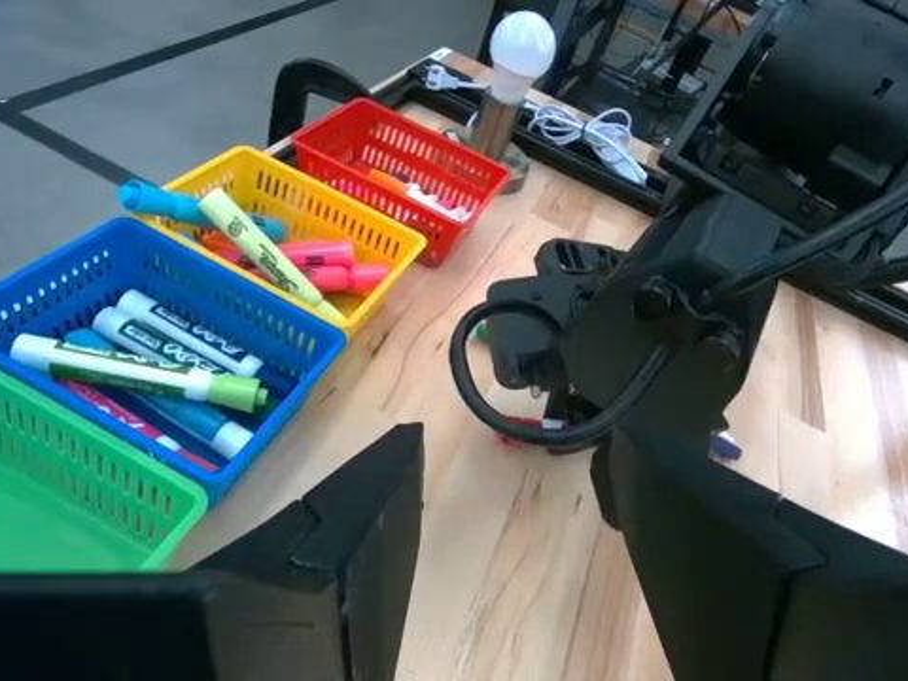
[request] From the tips of the fingers, how far forward along the approach axis is the yellow bin seen at (277, 192)? In cm, please.
[reply] around 35.4cm
[request] In the gripper's own frame, what's the up/down move from the current aim to the yellow bin seen at (277, 192)? In cm, please.
[reply] up 1.0cm
[request] how much do i slide the jaws over and up or down so they're lined up on the blue marker seen at (146, 199)
In cm, please.
[reply] left 19.4cm, up 1.6cm
[request] left/right distance from the fingertips to the blue bin seen at (44, 301)
In cm, please.
[reply] left 23.1cm
[request] Would the hand remain short of the blue bin seen at (44, 301) following a 50cm forward move along its axis? Reply YES or NO.
[reply] NO
[request] Test item: indicate whether the yellow bin seen at (277, 192) is located left or right of the gripper.
[reply] left
[request] How far in front of the tool tip does the blue marker seen at (146, 199) sit along the gripper's axis, ignoring sideways offset? In cm, please.
[reply] around 25.8cm
